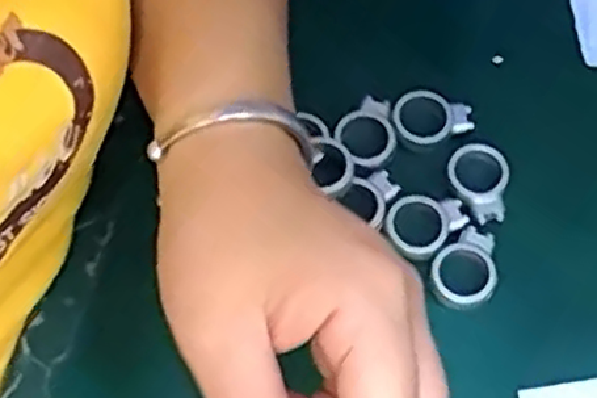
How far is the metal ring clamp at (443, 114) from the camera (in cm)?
36.9
